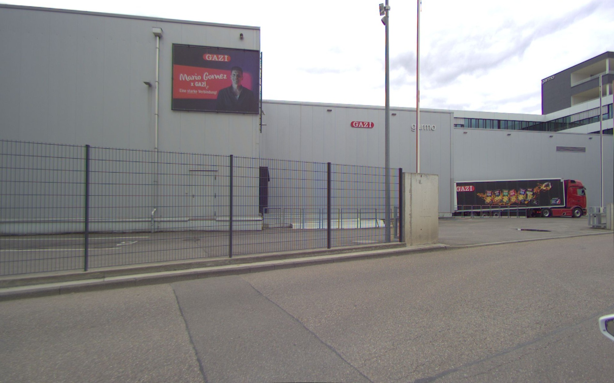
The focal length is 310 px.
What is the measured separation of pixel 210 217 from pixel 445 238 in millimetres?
10002

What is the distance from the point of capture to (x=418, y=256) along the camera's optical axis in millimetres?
7687

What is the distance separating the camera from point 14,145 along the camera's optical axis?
1351 centimetres

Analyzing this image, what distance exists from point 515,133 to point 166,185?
38.4m

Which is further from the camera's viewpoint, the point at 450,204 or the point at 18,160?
the point at 450,204

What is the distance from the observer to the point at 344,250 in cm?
792

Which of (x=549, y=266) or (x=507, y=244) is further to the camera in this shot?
(x=507, y=244)

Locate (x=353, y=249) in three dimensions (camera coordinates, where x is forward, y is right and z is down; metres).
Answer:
(8.11, 1.13, 1.38)

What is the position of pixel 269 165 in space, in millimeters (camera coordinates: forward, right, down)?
(26645, -3394, -2337)

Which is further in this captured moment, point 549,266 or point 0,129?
point 0,129

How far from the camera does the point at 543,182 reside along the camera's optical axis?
32590 millimetres

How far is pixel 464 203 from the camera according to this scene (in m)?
31.0

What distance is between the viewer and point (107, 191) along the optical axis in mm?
14041

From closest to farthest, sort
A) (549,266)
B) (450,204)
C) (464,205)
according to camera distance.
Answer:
(549,266) < (450,204) < (464,205)

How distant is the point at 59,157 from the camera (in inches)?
542

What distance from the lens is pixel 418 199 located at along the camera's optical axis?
31.3 feet

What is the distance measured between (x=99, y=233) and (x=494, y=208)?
33.1 m

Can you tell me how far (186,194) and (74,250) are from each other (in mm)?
6215

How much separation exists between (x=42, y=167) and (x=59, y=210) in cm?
193

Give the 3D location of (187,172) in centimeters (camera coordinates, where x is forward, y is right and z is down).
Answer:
(1463, -566, -97)

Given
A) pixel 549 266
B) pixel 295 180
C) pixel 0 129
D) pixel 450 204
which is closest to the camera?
pixel 549 266

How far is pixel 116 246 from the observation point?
9.51 metres

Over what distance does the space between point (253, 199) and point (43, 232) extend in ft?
29.0
